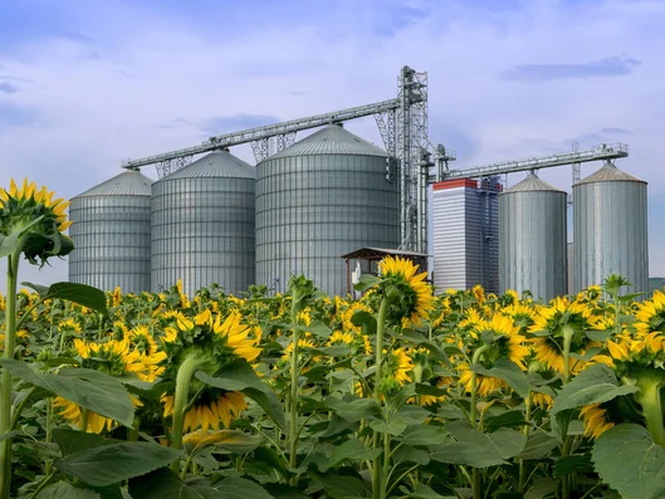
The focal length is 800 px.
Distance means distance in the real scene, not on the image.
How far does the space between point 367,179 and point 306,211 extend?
4618 millimetres

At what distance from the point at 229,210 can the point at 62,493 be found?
56884 millimetres

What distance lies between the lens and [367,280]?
2.58 m

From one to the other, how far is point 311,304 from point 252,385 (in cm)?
422

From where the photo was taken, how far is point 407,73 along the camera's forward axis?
178 feet

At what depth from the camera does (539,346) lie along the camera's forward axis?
124 inches

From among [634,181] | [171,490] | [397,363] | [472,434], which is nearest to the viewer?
[171,490]

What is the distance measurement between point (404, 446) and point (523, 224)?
160ft

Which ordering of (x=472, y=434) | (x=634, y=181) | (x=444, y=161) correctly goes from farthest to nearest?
(x=444, y=161) > (x=634, y=181) > (x=472, y=434)

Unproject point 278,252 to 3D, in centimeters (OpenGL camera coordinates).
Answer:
(-363, -17, -5360)

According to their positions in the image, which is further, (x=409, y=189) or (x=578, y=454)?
(x=409, y=189)

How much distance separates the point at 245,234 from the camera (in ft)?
191

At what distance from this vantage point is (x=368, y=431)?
7.26 ft

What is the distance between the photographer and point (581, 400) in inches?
68.3

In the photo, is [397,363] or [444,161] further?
[444,161]

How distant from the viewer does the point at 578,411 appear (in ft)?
6.69

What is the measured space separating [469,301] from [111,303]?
12.0 feet

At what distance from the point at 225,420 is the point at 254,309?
5.51 metres

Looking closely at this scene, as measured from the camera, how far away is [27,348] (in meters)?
5.01

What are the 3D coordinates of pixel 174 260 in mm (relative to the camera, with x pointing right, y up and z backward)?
(-11652, -831, -58691)

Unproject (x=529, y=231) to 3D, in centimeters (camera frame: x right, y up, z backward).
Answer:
(1212, 108, -4936)

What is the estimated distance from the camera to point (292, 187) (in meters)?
53.2

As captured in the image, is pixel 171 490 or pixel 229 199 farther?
pixel 229 199
